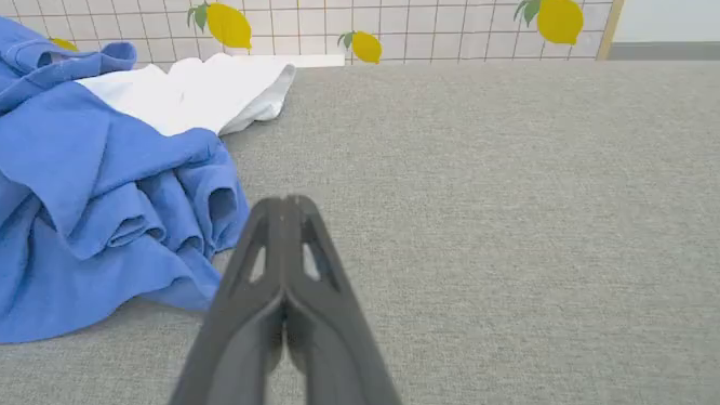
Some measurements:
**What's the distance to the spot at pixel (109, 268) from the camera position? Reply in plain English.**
The camera is separated from the spot at pixel (109, 268) by 25.0 cm.

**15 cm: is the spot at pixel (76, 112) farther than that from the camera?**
yes

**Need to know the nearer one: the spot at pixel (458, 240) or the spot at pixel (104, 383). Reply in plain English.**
Of the two, the spot at pixel (458, 240) and the spot at pixel (104, 383), the one nearest the camera is the spot at pixel (104, 383).

